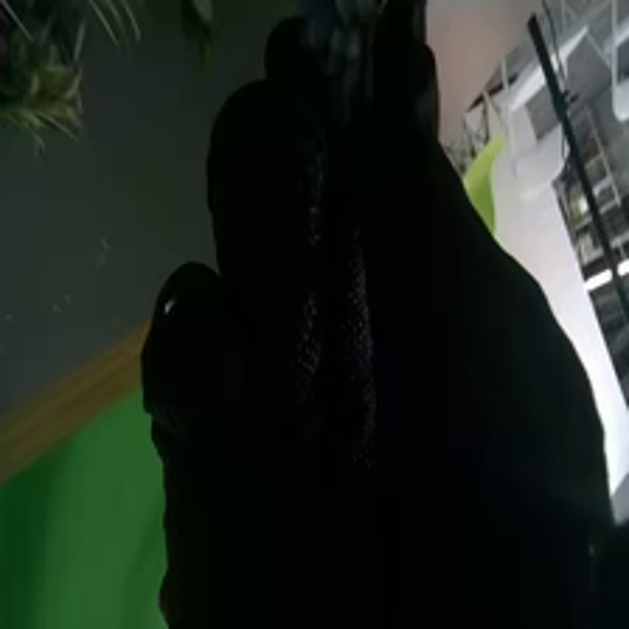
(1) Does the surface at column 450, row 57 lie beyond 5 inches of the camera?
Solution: yes
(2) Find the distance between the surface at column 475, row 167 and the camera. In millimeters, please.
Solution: 2448 millimeters
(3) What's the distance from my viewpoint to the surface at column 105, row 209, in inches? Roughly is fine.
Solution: 7 inches
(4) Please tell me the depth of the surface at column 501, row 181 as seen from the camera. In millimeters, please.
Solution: 2537 millimeters
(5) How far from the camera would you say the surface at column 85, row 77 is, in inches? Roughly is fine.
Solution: 5 inches
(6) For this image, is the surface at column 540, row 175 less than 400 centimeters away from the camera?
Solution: yes
